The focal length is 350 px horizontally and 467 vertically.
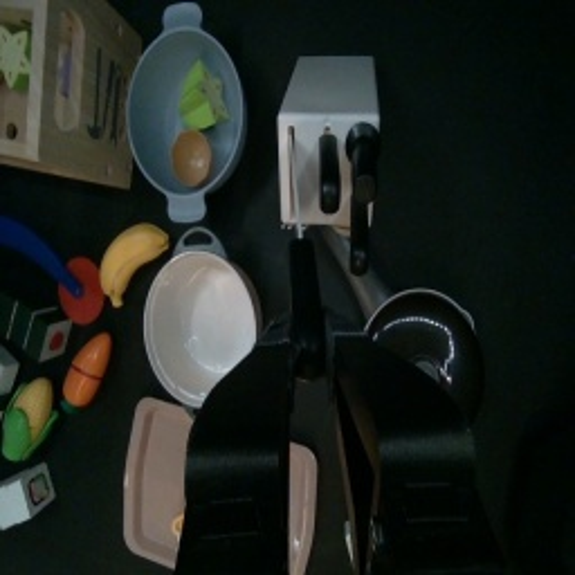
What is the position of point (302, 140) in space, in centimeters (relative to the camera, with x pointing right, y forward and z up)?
(0.9, 25.7, 7.9)

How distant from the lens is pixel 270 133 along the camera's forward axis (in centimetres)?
39.3

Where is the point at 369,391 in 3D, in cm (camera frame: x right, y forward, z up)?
(1.9, 8.5, -1.9)

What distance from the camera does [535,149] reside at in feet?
1.158

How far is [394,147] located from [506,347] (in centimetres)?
19.7

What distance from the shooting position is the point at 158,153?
378mm

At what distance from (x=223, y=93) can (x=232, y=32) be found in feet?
0.187

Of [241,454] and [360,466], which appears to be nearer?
[241,454]

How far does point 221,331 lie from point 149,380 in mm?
106

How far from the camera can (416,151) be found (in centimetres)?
37.0

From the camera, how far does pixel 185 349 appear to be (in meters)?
0.407

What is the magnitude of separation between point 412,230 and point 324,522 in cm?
26.8

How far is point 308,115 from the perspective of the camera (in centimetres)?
25.0

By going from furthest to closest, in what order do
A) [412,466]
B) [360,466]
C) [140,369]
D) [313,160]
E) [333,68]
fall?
[140,369]
[333,68]
[313,160]
[360,466]
[412,466]

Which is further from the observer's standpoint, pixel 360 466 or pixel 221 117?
pixel 221 117

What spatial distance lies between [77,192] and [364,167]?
379 mm

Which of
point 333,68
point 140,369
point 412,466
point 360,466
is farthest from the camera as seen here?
point 140,369

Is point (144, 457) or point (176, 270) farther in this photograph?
point (144, 457)

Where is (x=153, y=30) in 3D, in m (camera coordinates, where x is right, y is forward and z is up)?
(-0.158, 0.407, 0.223)

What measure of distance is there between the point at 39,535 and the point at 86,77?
1.458ft

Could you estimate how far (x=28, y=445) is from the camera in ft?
1.398

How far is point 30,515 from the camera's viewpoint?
0.425m

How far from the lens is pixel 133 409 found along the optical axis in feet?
1.432
